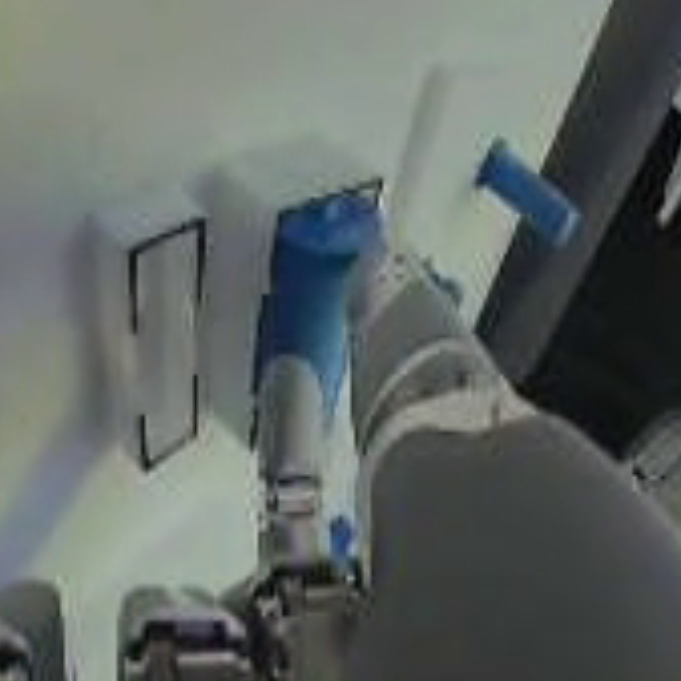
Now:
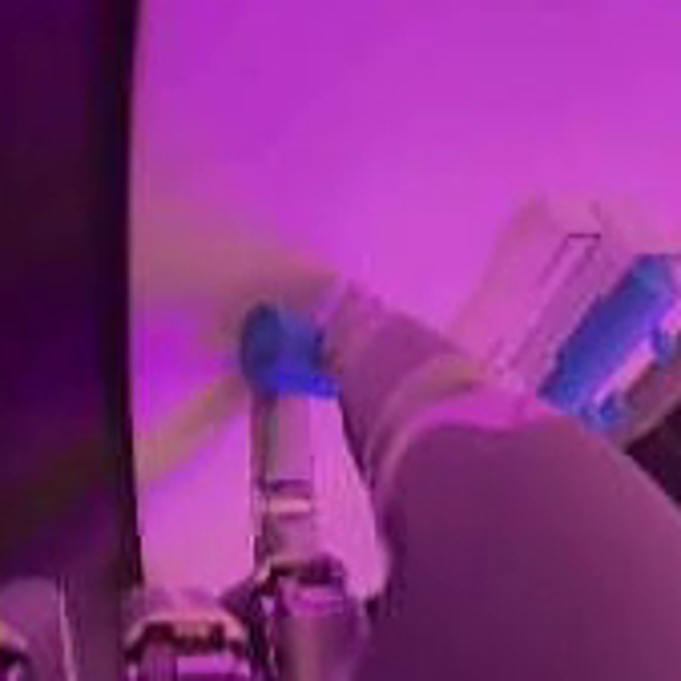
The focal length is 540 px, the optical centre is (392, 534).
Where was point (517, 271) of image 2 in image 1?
[110, 316]
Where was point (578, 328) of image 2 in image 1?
[257, 337]
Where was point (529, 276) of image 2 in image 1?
[120, 316]
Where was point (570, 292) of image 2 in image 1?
[212, 300]
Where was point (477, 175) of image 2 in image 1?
out of view
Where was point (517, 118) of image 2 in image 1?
out of view
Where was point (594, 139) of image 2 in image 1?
[138, 84]
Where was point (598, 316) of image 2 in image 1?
[272, 311]
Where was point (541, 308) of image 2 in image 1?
[175, 342]
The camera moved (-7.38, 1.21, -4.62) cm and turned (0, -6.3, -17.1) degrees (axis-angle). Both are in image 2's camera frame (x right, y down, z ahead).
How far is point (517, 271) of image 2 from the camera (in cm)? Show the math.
Same point in image 1: (110, 316)
Lens distortion: too large to triangulate
Depth by eye ≈ 15.5 cm
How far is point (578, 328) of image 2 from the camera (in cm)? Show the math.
Same point in image 1: (257, 337)
Lens distortion: too large to triangulate
Depth by eye ≈ 18.4 cm
